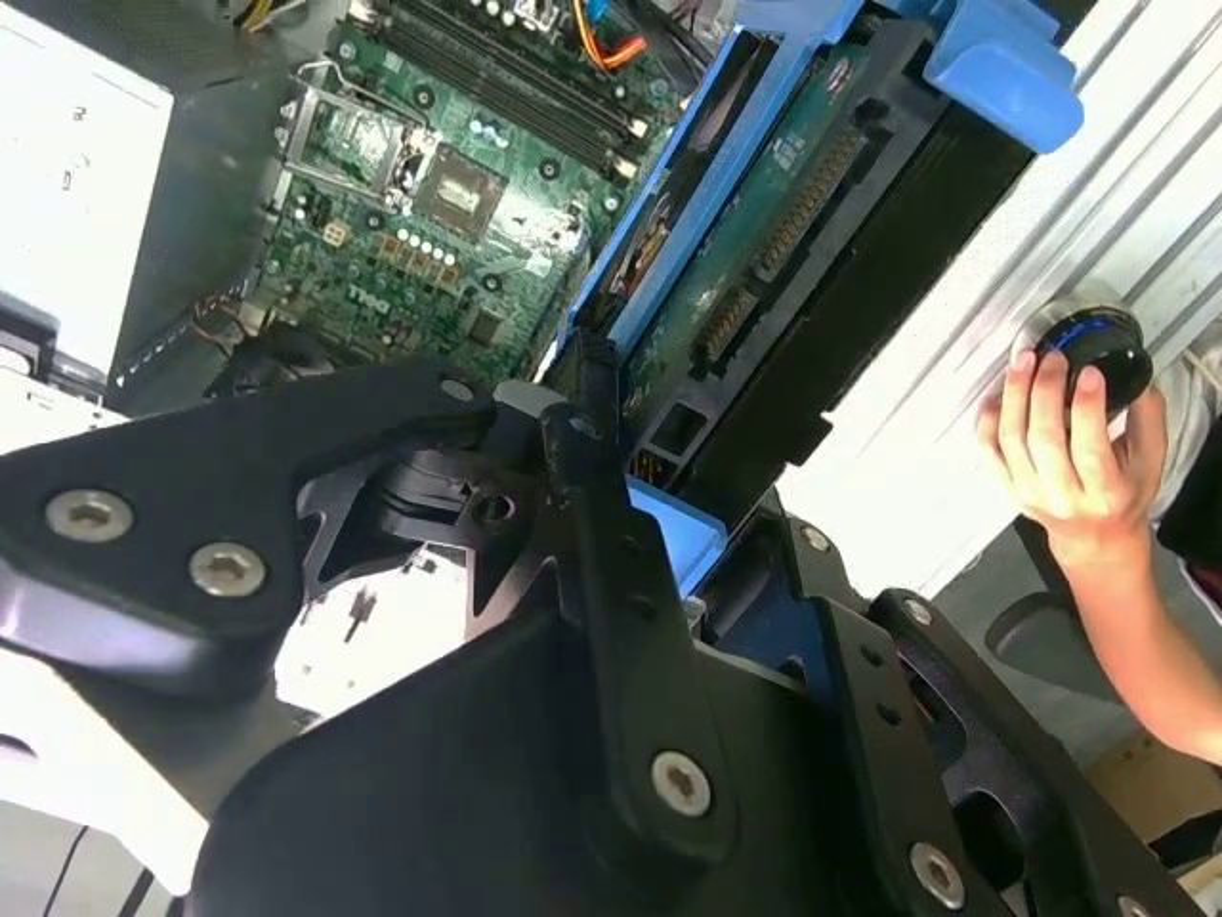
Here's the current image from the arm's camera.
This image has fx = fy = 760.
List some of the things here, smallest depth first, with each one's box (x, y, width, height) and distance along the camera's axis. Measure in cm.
1. green motherboard: [622, 46, 245, 378]; 11.0 cm
2. green motherboard: [250, 0, 430, 384]; 42.2 cm

